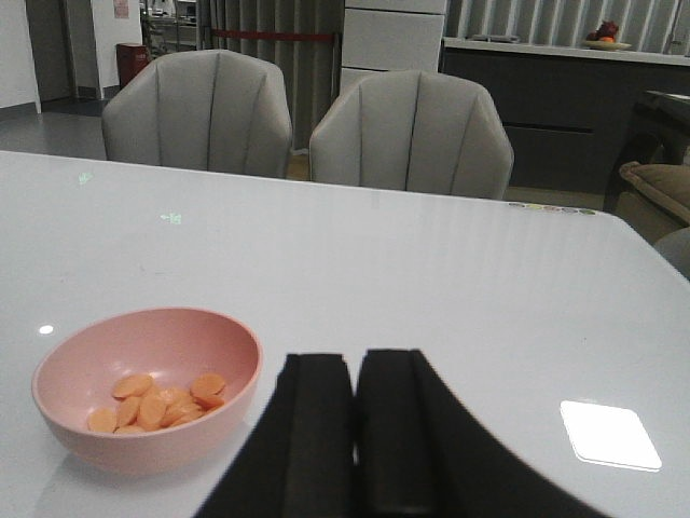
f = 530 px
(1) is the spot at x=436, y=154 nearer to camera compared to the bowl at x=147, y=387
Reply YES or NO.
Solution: NO
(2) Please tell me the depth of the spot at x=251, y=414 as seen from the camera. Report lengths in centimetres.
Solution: 37.4 centimetres
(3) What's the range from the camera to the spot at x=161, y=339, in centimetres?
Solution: 39.7 centimetres
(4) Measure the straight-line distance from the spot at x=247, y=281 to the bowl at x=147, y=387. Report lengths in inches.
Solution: 7.8 inches
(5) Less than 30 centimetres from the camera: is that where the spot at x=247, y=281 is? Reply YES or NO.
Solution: NO
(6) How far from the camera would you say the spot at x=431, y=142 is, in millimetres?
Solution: 1292 millimetres
